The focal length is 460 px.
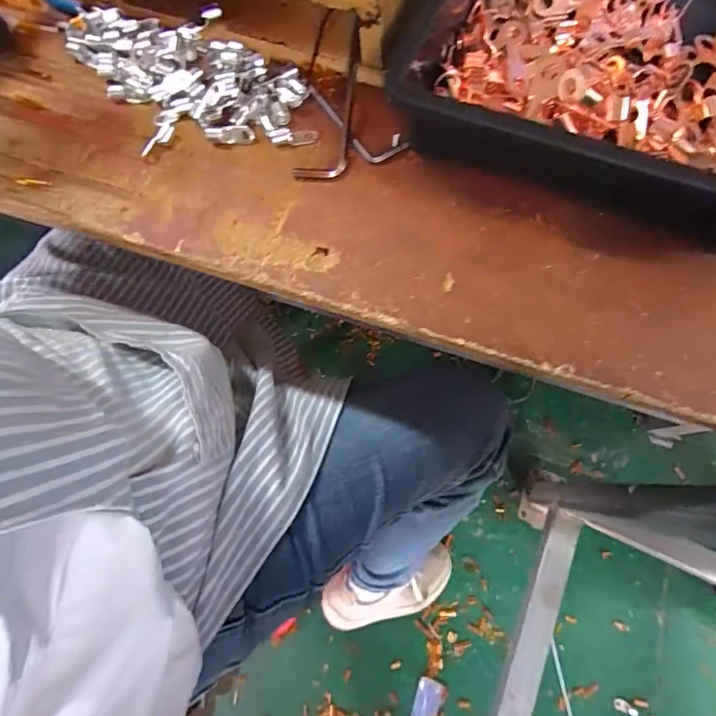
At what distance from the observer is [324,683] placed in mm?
874

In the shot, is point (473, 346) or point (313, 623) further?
point (313, 623)

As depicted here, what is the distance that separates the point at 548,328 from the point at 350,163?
17.0 cm

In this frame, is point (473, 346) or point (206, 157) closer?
point (473, 346)

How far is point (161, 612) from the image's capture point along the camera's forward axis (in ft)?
0.906

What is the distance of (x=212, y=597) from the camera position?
349 millimetres

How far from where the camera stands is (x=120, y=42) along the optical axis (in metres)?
0.342

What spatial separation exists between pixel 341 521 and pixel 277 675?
614 millimetres

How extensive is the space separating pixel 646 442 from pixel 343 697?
0.706m

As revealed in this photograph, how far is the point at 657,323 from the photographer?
0.261 meters

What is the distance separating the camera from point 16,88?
0.349 meters

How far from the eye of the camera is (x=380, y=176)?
301mm

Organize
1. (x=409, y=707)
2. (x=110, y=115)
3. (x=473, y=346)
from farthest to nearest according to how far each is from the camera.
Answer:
(x=409, y=707) > (x=110, y=115) > (x=473, y=346)

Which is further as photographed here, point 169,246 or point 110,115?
point 110,115

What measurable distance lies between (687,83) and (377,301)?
25.4cm

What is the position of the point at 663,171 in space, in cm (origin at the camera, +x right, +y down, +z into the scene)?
(15.4, -9.6, 21.5)

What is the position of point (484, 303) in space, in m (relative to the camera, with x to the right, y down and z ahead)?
(0.077, -0.036, 0.275)

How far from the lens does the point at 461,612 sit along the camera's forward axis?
0.887 metres

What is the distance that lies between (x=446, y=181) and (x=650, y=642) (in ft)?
3.055

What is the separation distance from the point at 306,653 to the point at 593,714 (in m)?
0.479

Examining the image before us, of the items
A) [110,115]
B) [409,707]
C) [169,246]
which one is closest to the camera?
[169,246]

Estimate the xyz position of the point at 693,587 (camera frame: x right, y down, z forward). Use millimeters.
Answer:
(584, 384, 850)

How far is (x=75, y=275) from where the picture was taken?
475mm
